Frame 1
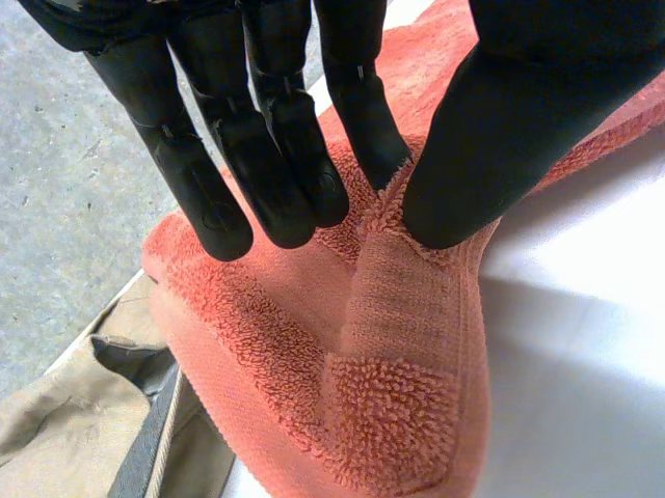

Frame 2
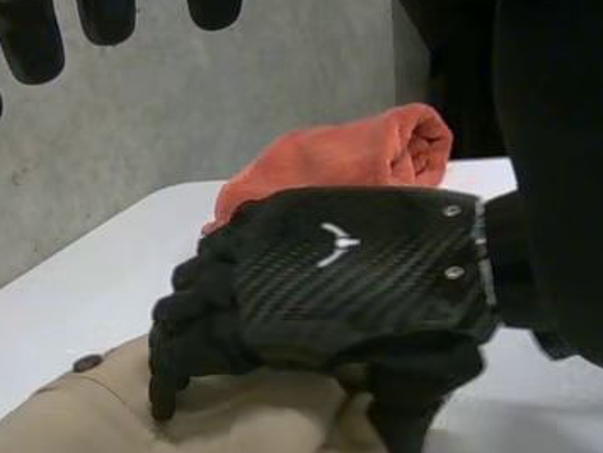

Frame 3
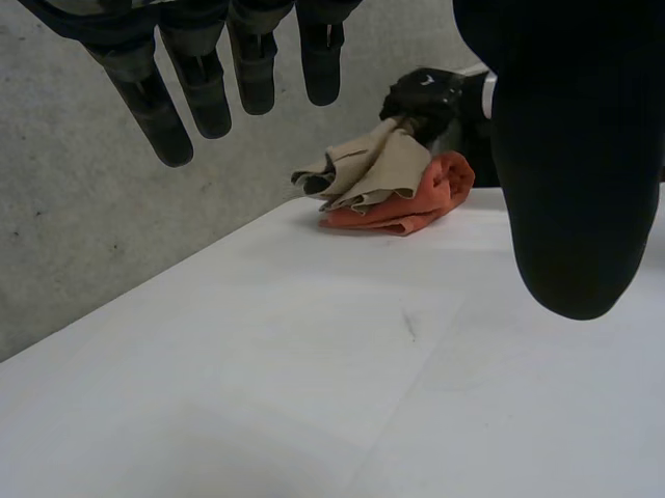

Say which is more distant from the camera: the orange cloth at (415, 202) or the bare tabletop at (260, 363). That's the orange cloth.
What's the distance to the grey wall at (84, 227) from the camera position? Roughly 0.629 meters from the viewpoint.
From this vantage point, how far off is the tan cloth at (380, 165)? Around 0.593 meters.
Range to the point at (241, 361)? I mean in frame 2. Roughly 0.268 meters from the viewpoint.
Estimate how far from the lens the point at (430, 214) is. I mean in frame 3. It's 0.609 meters away.
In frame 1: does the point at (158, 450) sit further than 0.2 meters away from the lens Nope.
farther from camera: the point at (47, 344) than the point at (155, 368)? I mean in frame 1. Yep.
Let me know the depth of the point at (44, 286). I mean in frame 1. Roughly 0.497 meters from the viewpoint.
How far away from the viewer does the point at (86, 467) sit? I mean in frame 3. Estimated at 0.329 meters.
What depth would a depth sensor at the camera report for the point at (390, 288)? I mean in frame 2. Maybe 0.253 meters.
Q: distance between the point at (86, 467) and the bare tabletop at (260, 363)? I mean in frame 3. Around 0.162 meters.
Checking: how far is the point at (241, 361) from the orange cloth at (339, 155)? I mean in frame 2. approx 0.400 meters
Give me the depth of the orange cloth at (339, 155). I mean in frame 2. About 0.644 meters from the camera.
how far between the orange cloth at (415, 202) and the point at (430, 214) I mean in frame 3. Estimated: 0.038 meters.
